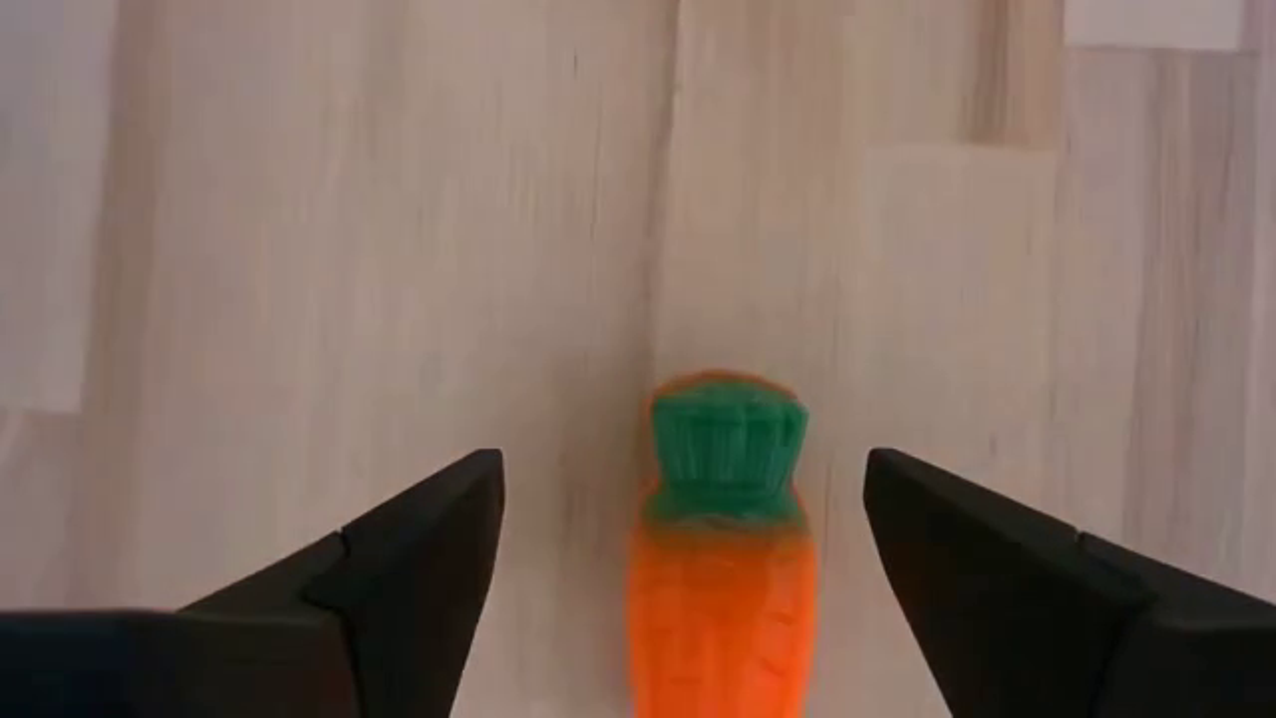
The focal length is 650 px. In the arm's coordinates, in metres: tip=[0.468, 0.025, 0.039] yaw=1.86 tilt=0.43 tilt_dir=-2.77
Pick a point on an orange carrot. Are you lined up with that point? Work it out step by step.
Orange carrot: at (722, 579)
Where the gripper would land: (689, 465)
Offset right in the image ≈ 0.006 m
Offset up in the image ≈ -0.021 m
Image right, in the arm's axes = (cos(yaw), sin(yaw)) = (cos(1.86), sin(1.86)) = (-0.285, 0.958)
Image up, in the arm's axes = (-sin(yaw), cos(yaw)) = (-0.958, -0.285)
Move = offset right × image right + offset up × image up = 0.006 × (-0.285, 0.958) + (-0.021) × (-0.958, -0.285) = (0.018, 0.012) m
Goal = tip + move = (0.468, 0.025) + (0.018, 0.012) = (0.486, 0.037) m
Length of the move = √(0.018² + 0.012²) = 0.022 m
Lined up (within 0.02 m)? 0.022 ≥ 0.02, so no
